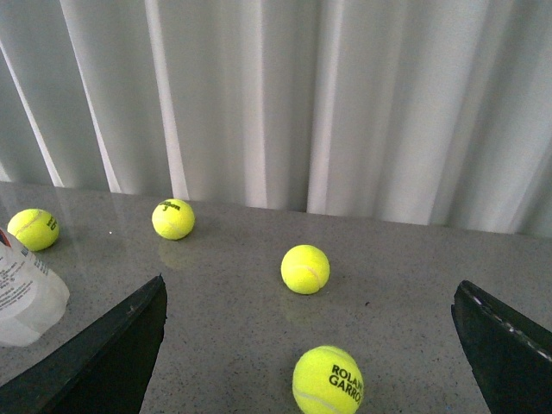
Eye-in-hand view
[INFO] pixel of the ball: <328, 379>
[INFO] the surface at <417, 23> z distance from camera: 50.0 cm
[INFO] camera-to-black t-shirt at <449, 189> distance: not in frame
[INFO] shallower of the surface at <416, 235> and the surface at <422, 342>: the surface at <422, 342>
